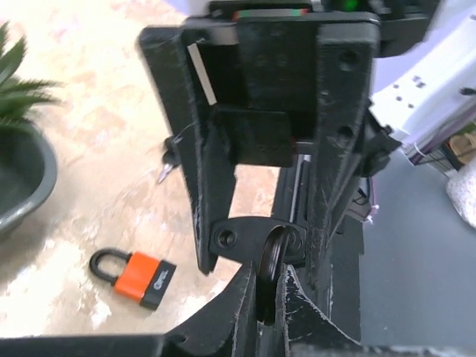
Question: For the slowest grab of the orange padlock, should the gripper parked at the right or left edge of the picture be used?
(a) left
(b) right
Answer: (b)

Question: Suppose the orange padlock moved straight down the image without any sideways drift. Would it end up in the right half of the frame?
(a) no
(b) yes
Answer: (a)

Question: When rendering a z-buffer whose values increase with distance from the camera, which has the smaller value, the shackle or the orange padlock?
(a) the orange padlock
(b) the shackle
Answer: (b)

